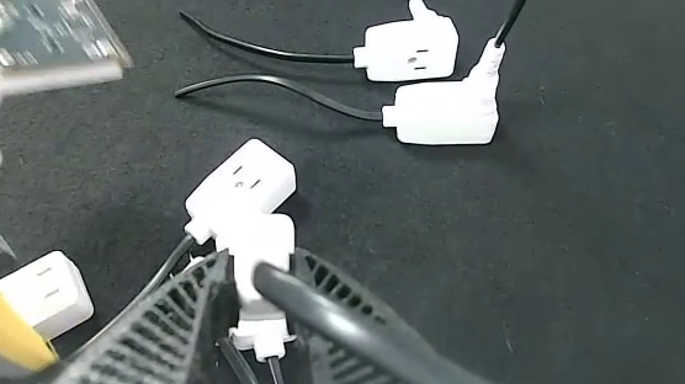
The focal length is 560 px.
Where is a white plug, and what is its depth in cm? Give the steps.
Position in the image: (417, 48)
Edges: (365, 38), (457, 38)
Apparent size = 457 − 365 = 92 px
True size ≈ 4.9 cm
Distance from the camera = focal length × true size / apparent size = 560 × 4.9 / 92 = 29.8 cm
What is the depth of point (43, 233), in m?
0.269
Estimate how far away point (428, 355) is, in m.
0.088
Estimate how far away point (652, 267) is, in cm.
23.9
